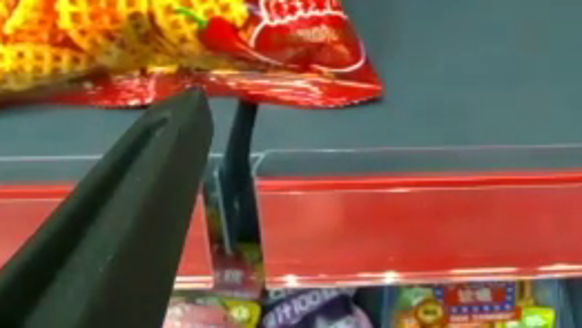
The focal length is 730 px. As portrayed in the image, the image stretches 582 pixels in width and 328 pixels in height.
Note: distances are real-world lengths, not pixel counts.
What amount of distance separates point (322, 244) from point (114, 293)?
0.171 meters

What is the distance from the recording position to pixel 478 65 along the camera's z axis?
0.282 meters

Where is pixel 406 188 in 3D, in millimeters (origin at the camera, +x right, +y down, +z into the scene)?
(39, 8, 247)

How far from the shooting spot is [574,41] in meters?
0.285

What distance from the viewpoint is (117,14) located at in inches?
10.15

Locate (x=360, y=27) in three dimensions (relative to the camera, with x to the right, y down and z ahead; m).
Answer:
(0.030, -0.058, 0.310)

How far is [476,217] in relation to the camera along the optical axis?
248mm

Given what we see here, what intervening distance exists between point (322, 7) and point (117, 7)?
0.068 metres

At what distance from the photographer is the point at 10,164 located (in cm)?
28.9

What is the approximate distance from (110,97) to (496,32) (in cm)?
15.4

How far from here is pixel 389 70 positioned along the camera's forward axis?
286mm

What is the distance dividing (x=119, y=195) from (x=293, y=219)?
157 millimetres

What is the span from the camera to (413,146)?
255 millimetres

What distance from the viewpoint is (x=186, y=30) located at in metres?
0.260

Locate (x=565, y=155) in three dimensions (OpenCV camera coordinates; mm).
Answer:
(95, -3, 242)

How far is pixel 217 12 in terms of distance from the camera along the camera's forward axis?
256 millimetres

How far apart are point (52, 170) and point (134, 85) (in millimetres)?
42

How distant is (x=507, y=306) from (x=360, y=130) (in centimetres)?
44.0
